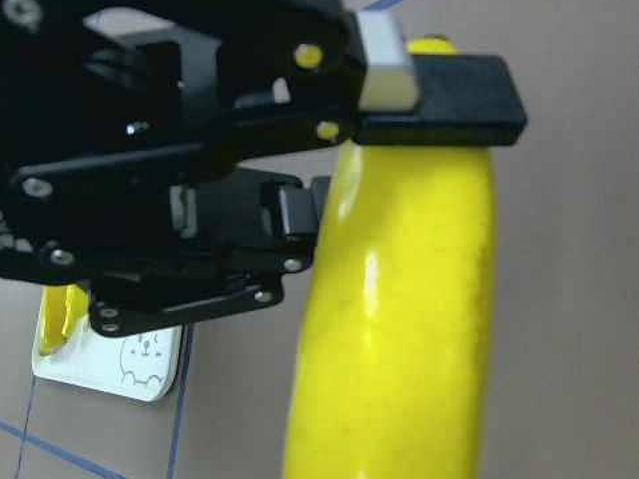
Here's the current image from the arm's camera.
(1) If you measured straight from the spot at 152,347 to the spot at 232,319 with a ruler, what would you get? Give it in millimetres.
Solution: Straight line: 134 millimeters.
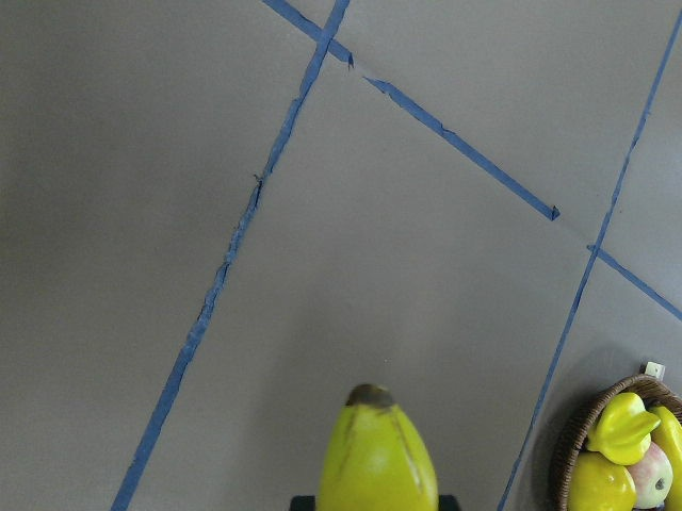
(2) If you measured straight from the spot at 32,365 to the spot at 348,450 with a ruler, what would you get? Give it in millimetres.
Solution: Straight line: 220 millimeters.
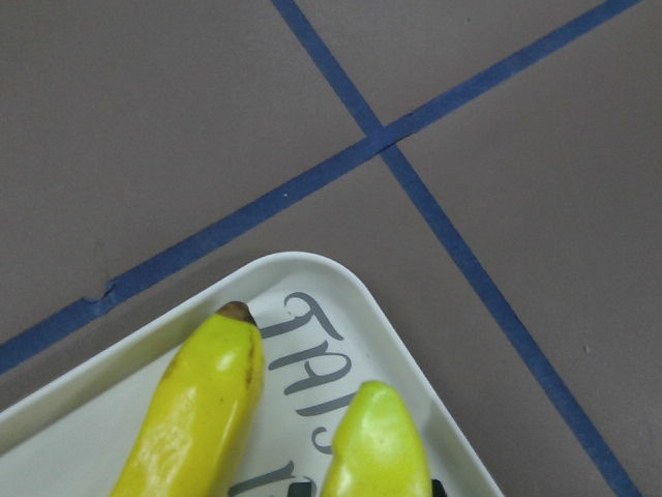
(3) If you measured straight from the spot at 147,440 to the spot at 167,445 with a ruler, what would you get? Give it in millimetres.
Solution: Straight line: 7 millimeters.
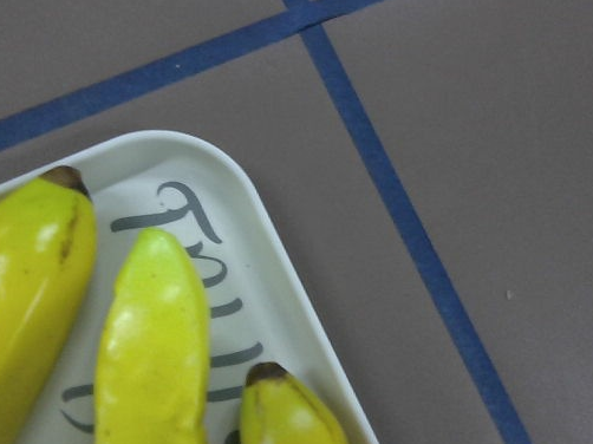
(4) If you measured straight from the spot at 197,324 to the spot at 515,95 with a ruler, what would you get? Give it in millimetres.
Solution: Straight line: 153 millimeters.
